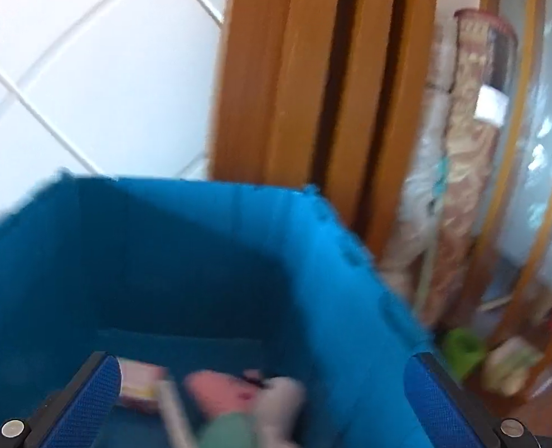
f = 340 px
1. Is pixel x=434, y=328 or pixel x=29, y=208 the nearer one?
pixel x=29, y=208
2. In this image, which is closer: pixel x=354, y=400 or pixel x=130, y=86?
pixel x=354, y=400
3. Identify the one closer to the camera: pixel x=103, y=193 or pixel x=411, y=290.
pixel x=103, y=193
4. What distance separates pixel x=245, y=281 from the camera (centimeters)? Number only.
49.3
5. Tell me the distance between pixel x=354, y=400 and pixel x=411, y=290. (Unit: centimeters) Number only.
87.8
